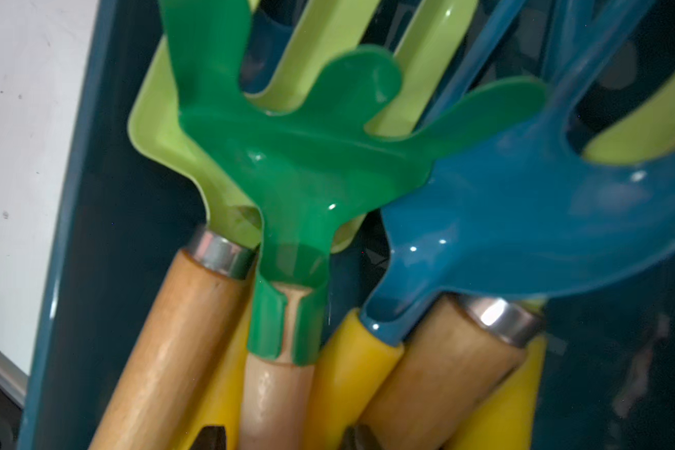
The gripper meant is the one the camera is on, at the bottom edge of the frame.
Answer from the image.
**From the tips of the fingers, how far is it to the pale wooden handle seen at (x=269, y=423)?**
2.2 cm

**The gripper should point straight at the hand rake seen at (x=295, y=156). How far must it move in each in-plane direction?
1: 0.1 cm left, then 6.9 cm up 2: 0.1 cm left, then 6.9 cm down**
1: 0.1 cm left, then 6.9 cm up

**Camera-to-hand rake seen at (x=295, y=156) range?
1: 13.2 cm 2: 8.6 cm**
2: 8.6 cm

